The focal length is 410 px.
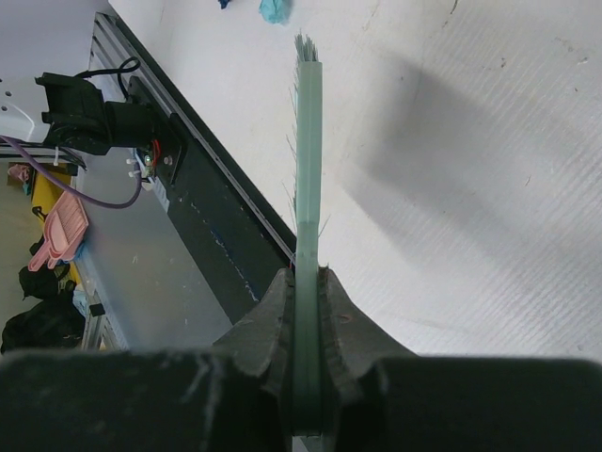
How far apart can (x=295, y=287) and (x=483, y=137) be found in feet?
0.645

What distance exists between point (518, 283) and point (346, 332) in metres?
0.205

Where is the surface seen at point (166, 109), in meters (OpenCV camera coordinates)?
(-0.187, -0.162, 0.571)

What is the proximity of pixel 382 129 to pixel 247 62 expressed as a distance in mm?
192

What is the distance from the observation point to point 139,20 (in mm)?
617

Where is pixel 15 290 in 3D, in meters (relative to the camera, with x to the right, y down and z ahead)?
(-1.885, 0.426, 2.704)

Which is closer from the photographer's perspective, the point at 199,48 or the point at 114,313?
the point at 199,48

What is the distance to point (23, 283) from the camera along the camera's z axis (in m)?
2.587

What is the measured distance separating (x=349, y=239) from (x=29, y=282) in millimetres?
2859

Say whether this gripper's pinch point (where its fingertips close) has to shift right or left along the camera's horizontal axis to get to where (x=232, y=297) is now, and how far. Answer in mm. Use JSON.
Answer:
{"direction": "left", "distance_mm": 84}

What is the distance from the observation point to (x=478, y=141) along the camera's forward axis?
259mm

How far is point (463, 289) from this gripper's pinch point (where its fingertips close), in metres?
0.168

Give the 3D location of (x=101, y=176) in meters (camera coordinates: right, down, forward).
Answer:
(-0.393, -0.097, 0.806)

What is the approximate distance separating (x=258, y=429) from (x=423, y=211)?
0.262 metres

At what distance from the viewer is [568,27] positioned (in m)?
0.218

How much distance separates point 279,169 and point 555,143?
0.801 feet

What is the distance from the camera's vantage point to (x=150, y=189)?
64.1cm

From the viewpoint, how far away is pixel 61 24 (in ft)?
2.390

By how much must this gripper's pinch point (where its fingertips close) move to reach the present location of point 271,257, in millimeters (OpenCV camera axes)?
(-34, 14, 281)

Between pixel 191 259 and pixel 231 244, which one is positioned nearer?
pixel 231 244

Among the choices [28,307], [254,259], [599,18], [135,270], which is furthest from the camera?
[28,307]

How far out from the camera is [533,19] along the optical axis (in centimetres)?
23.0

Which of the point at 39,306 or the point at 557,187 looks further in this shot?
the point at 39,306

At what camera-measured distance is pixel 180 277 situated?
0.590 meters

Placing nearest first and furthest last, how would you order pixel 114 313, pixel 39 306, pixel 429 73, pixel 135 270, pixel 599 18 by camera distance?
pixel 599 18
pixel 429 73
pixel 135 270
pixel 114 313
pixel 39 306

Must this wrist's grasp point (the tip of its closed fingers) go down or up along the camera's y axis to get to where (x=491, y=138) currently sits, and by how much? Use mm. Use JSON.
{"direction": "up", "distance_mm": 74}

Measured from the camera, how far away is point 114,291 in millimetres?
812
